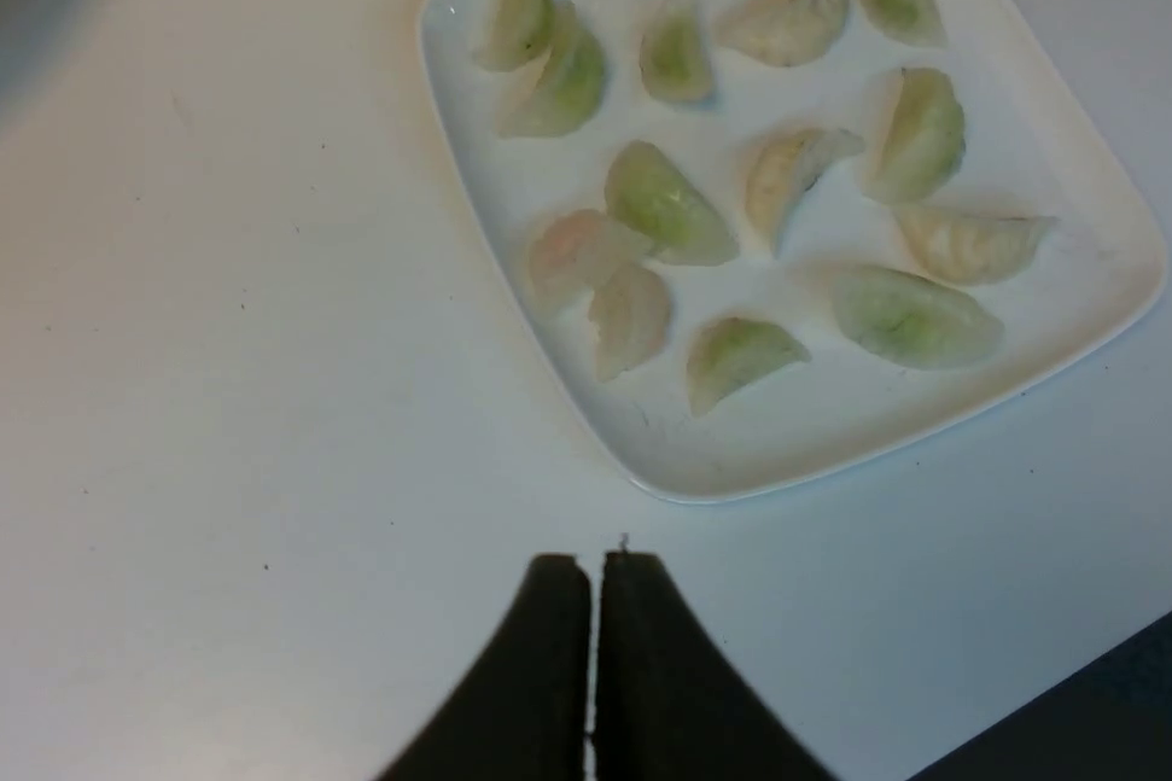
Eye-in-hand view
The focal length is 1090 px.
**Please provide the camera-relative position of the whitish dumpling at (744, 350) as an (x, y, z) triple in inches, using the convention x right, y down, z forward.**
[2.3, -0.2, 15.2]

